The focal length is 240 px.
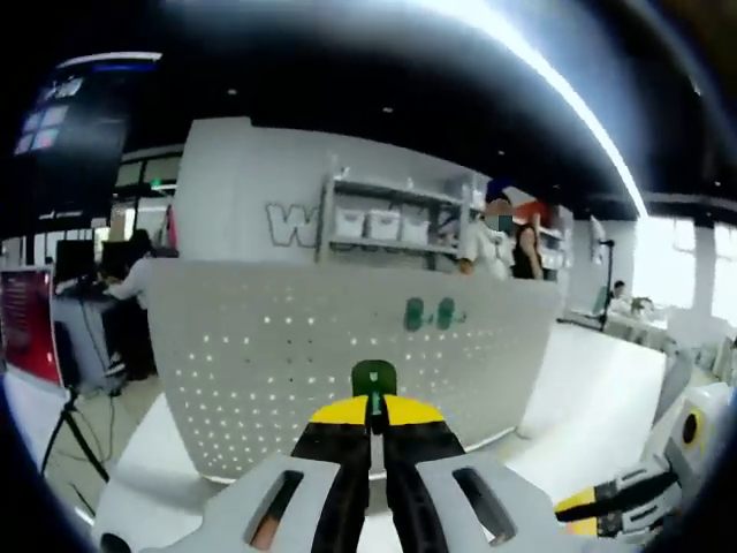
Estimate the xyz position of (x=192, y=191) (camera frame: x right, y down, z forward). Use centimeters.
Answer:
(-198.4, -100.1, 203.8)

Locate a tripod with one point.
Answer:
[81,437]

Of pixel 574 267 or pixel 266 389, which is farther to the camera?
pixel 574 267

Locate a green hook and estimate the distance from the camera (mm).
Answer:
(373, 378), 119 mm

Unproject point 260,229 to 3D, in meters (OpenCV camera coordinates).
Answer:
(-1.211, -0.570, 2.430)

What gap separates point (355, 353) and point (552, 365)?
969 millimetres

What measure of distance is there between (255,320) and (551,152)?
3.801 metres

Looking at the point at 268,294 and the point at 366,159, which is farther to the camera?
the point at 366,159

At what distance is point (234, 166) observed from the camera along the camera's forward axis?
2.189 m

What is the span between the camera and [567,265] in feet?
10.379

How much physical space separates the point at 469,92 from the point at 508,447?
270.9cm

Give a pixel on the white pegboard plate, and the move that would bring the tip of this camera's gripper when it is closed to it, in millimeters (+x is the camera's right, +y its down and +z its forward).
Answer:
[288, 347], offset (-95, 25, 143)

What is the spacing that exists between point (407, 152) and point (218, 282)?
3.201m

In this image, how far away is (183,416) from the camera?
229 mm

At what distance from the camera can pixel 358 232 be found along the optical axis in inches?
86.96

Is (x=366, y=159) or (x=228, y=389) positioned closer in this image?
(x=228, y=389)

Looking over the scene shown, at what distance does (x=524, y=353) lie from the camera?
1.341 feet

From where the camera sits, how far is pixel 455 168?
315.0 centimetres

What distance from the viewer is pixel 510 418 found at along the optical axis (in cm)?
43.8

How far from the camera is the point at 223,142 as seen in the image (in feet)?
6.813
